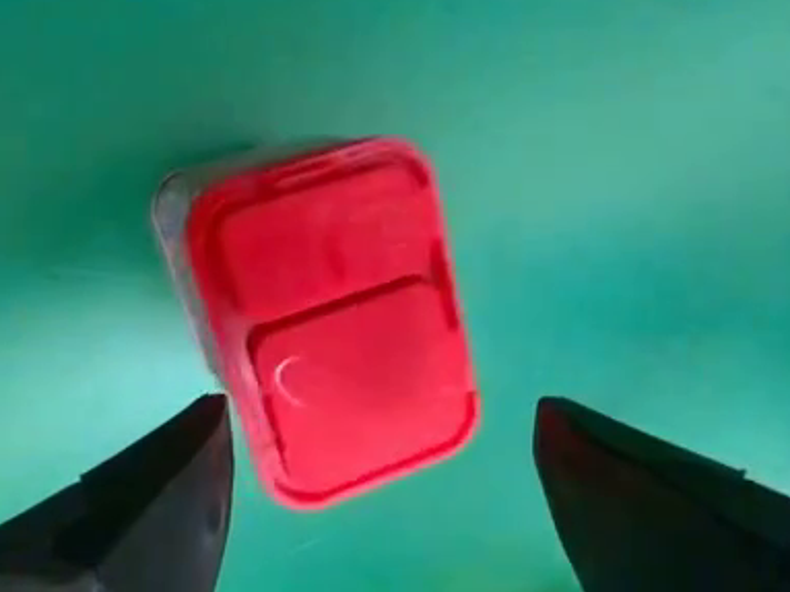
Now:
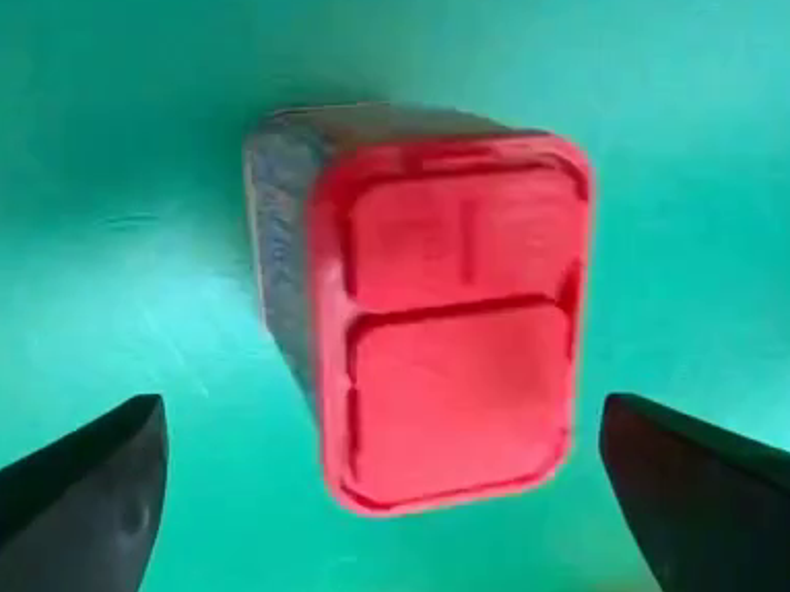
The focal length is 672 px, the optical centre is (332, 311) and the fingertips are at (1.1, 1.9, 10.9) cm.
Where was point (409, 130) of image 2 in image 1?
[260, 161]
